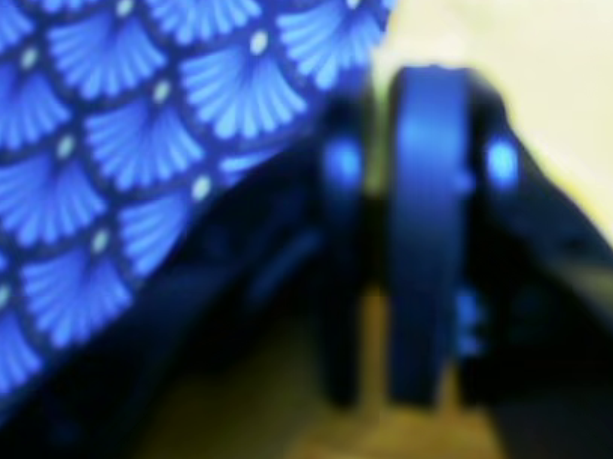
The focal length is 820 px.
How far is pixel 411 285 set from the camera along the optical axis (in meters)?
0.100

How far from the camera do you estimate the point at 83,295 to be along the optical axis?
207mm

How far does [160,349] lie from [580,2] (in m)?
0.164

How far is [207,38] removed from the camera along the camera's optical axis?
213 millimetres

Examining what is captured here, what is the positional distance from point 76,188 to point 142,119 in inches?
0.94

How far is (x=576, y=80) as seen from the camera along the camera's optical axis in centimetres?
19.4

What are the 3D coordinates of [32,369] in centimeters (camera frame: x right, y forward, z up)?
(-6.5, 20.7, -3.3)

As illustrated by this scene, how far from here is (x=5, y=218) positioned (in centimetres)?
21.5

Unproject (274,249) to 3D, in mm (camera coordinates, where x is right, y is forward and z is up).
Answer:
(-3, 88, -2)

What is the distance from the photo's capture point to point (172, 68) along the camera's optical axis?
0.213 meters

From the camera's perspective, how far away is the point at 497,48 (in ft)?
0.651

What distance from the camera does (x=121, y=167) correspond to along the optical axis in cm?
21.1

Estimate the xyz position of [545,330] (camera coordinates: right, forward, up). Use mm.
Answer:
(25, 84, -11)

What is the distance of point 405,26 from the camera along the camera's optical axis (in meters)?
0.203

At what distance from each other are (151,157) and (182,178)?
1.0 centimetres
